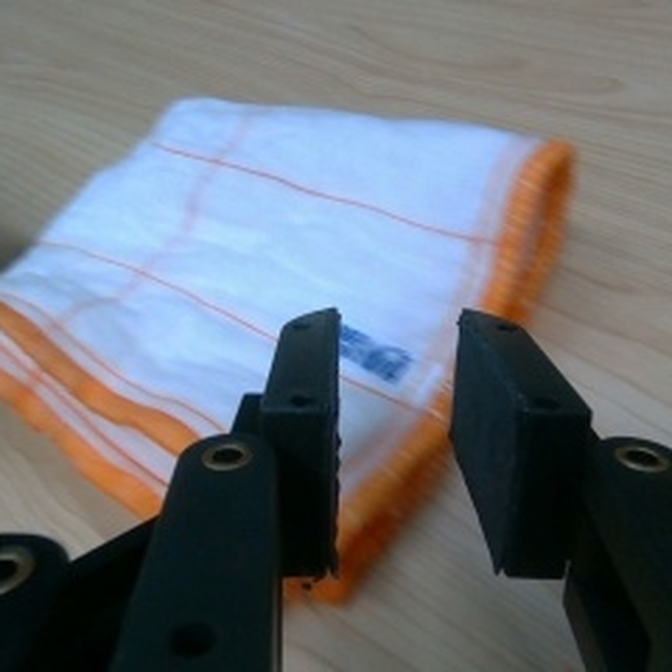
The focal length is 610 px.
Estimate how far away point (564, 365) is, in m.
0.158
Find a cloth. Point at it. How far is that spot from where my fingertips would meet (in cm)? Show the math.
Where the fingertips would meet: at (386, 371), depth ≈ 11.2 cm
Cloth: at (275, 214), depth ≈ 17.3 cm
Ahead = object depth − fingertip depth = 17.3 − 11.2 = 6.1 cm
Right of the fingertips ≈ -2.6 cm
Down from the fingertips ≈ -4.1 cm
Distance = √(ahead² + right² + down²) = √(6.1² + (-2.6)² + (-4.1)²) = 7.8 cm
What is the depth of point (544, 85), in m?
0.239
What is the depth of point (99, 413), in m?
0.146
